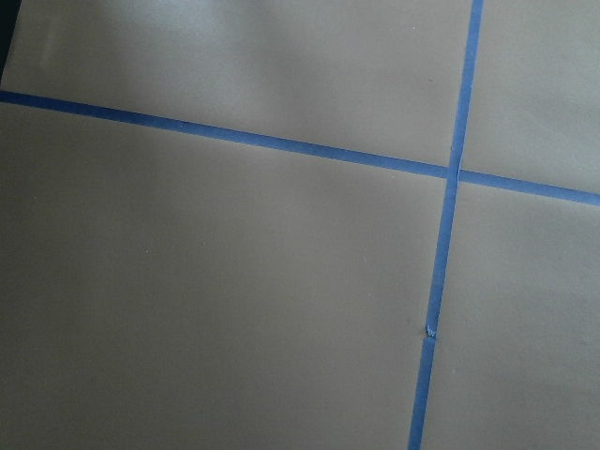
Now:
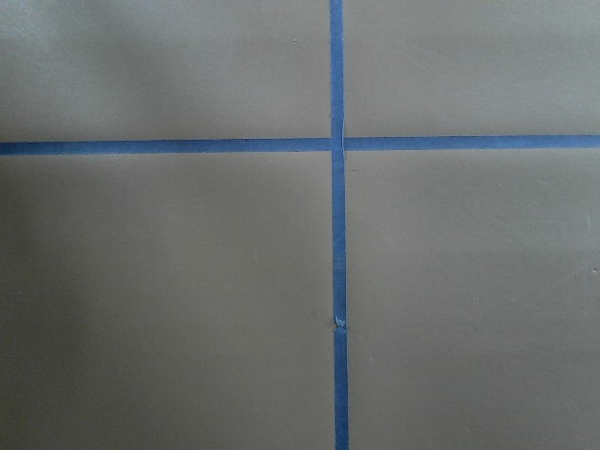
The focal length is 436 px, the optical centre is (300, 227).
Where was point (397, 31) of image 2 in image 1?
[519, 88]
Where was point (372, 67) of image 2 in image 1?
[493, 113]
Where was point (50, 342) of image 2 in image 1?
[166, 301]
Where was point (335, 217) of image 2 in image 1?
[440, 238]
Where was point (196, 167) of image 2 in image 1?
[325, 170]
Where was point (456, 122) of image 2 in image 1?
[559, 174]
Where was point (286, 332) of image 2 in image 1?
[380, 332]
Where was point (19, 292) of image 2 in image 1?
[147, 251]
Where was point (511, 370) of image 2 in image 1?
[577, 405]
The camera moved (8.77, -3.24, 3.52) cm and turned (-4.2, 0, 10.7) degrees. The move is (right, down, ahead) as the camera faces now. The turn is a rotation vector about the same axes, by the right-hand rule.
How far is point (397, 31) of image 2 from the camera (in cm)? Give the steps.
Match in image 1: (519, 88)
Lens distortion: small
With the camera's turn undone = (519, 88) rotated by (4.2, 0, -10.7) degrees = (492, 12)
Disparity in x = 492 - 397 = 95 px
Pixels from centre = 492 - 300 = 192 px
Depth = (focal length * move right - pixels from centre * move ahead) / disparity = (436 * 8.77 - 192 * 3.52) / 95 = (3823.72 - 675.84) / 95 = 3147.88 / 95 = 33.1 cm
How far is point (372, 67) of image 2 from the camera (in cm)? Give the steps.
Match in image 1: (493, 113)
Lens distortion: small
With the camera's turn undone = (493, 113) rotated by (4.2, 0, -10.7) degrees = (470, 43)
Disparity in x = 470 - 372 = 98 px
Pixels from centre = 470 - 300 = 170 px
Depth = (focal length * move right - pixels from centre * move ahead) / disparity = (436 * 8.77 - 170 * 3.52) / 98 = (3823.72 - 598.4) / 98 = 3225.32 / 98 = 32.9 cm
